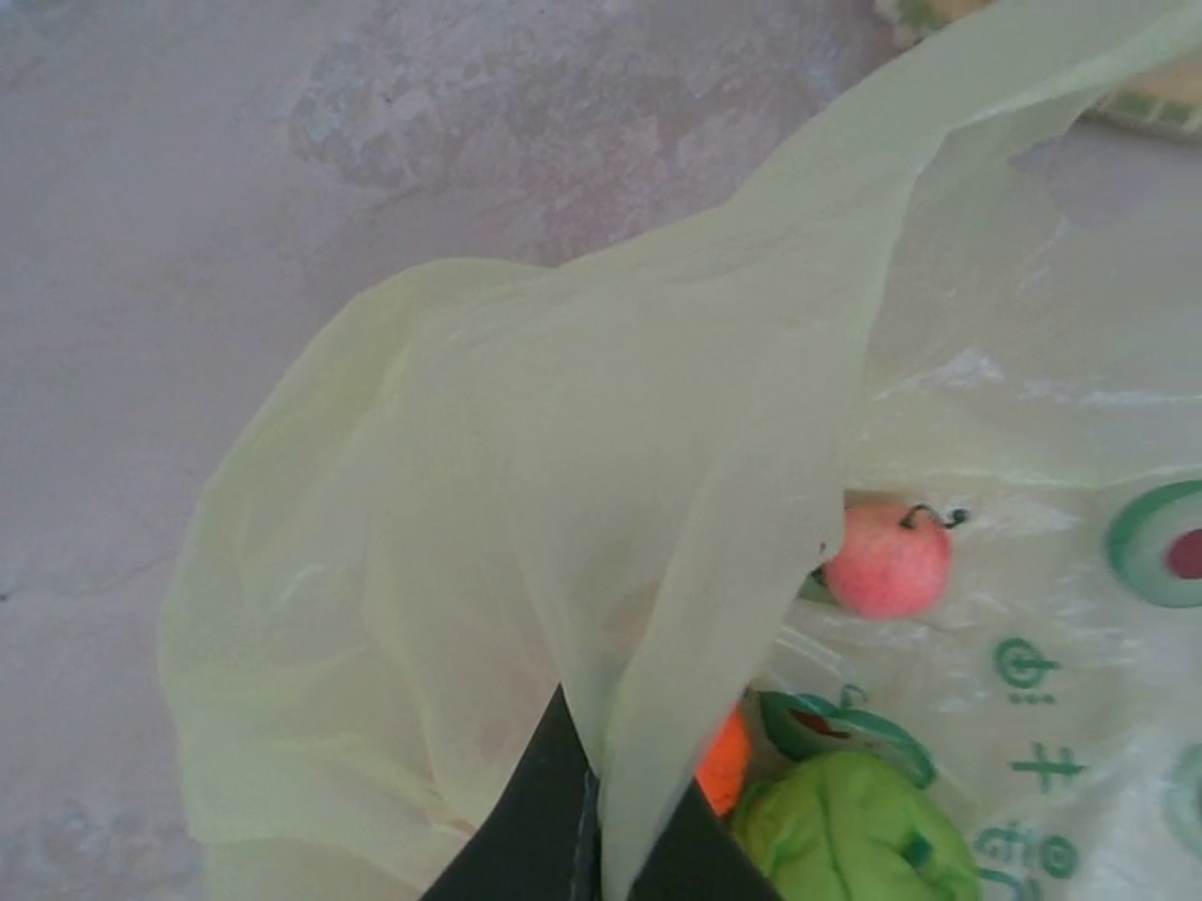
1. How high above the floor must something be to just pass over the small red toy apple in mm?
About 35 mm
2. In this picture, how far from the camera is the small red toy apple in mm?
About 240 mm
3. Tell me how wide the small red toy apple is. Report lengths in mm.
About 37 mm
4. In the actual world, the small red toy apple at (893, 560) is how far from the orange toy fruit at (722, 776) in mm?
About 89 mm
